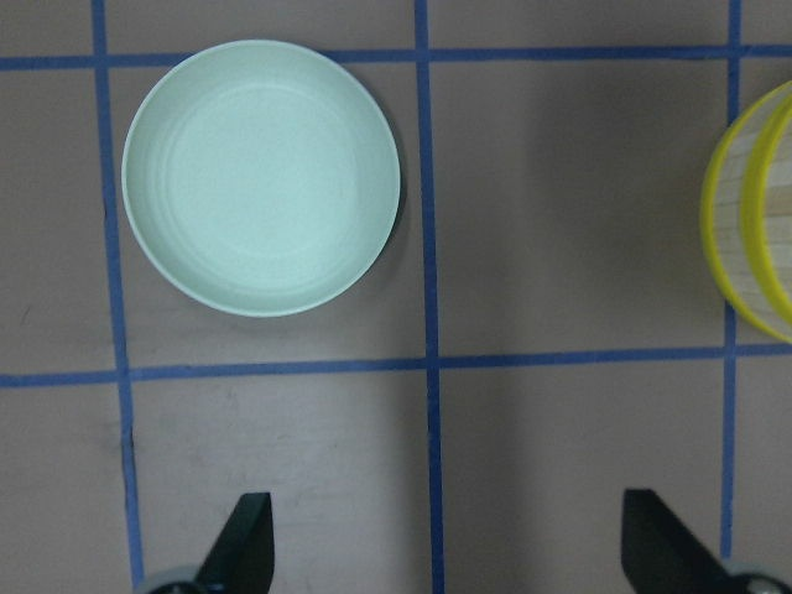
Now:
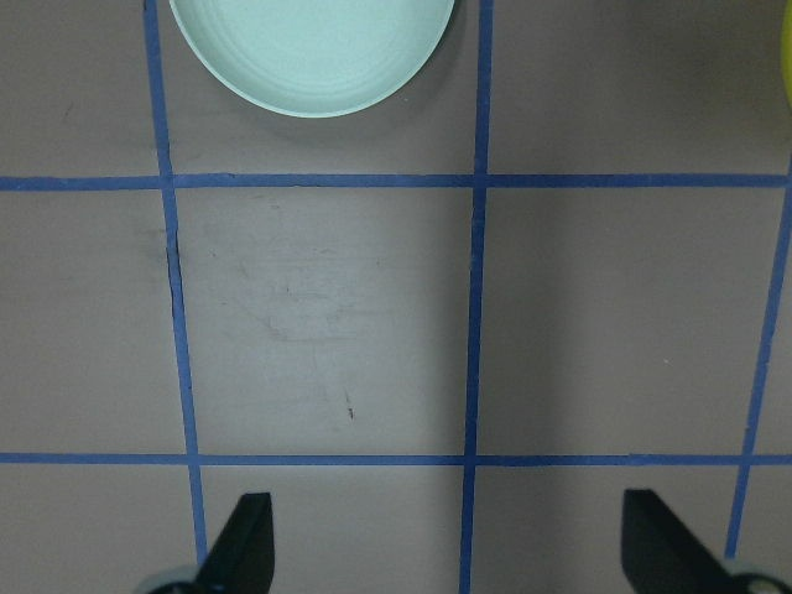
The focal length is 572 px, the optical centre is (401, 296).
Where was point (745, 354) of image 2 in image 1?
[704, 519]
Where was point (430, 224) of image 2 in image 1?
[385, 406]
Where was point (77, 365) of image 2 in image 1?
[23, 564]
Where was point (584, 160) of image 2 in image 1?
[530, 340]
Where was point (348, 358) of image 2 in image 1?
[307, 543]
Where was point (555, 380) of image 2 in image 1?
[519, 555]
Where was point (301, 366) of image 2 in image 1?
hidden
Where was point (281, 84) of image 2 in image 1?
[237, 283]
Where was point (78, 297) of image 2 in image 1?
[28, 493]
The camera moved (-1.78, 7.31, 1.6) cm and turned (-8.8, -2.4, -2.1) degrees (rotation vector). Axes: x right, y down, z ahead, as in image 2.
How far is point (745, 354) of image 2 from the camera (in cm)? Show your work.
Match in image 1: (704, 519)
Lens distortion: small
Without the rotation = (704, 519) rotated by (8.8, 2.4, 2.1) degrees = (713, 437)
Parallax in y = 437 − 354 = 83 px
Pixels from centre = 437 − 296 = 141 px
Depth = (focal length × move down − pixels from centre × move ahead) / parallax = (572 × 7.31 − 141 × 1.6) / 83 = (4181.32 − 225.6) / 83 = 3955.72 / 83 = 47.7 cm
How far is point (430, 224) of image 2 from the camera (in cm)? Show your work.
Match in image 1: (385, 406)
Lens distortion: small
Without the rotation = (385, 406) rotated by (8.8, 2.4, 2.1) degrees = (407, 317)
Parallax in y = 317 − 224 = 93 px
Pixels from centre = 317 − 296 = 21 px
Depth = (focal length × move down − pixels from centre × move ahead) / parallax = (572 × 7.31 − 21 × 1.6) / 93 = (4181.32 − 33.6) / 93 = 4147.72 / 93 = 44.6 cm
